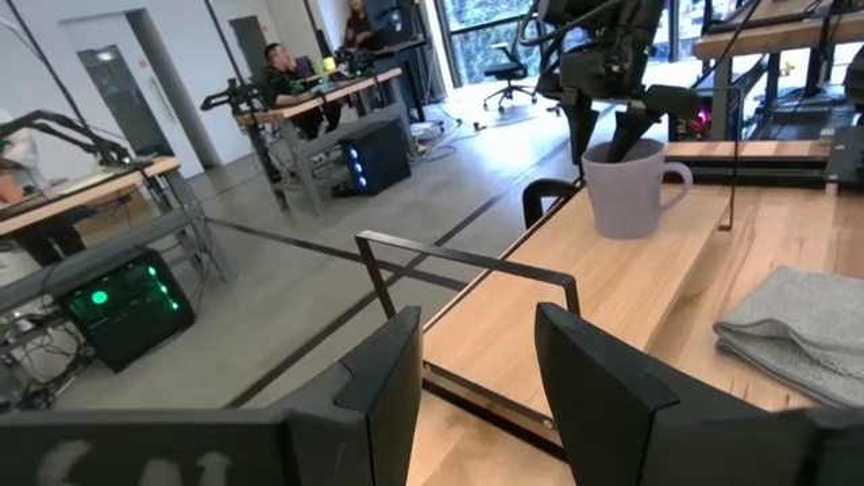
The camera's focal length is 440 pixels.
Input: Lateral shift needed to align the end effector with the grey cloth at [793, 328], in inches? Use a full sentence.
Output: The side-to-side move that centers the gripper on the grey cloth at [793, 328] is 11.2 inches to the right.
Input: How far must you still advance to be level with the grey cloth at [793, 328], in inches? Use a full sentence.
Output: To be level with the grey cloth at [793, 328], the gripper must still advance 8.6 inches.
Input: Vertically, in the gripper's view, how far is the grey cloth at [793, 328] from the jaws' center line, in inches? Use a full sentence.
Output: In the wrist camera image, the vertical offset of the grey cloth at [793, 328] from the gripper's pointing line is 5.1 inches down.
